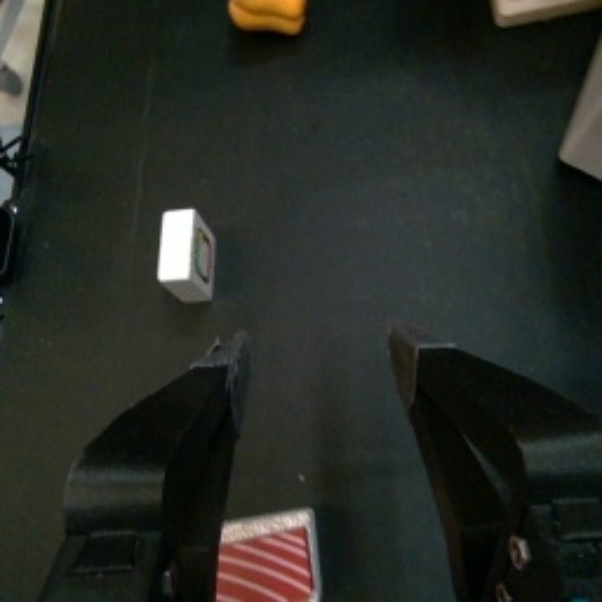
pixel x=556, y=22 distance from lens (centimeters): 28.7
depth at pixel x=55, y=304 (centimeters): 28.4
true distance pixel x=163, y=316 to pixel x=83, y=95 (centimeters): 19.4
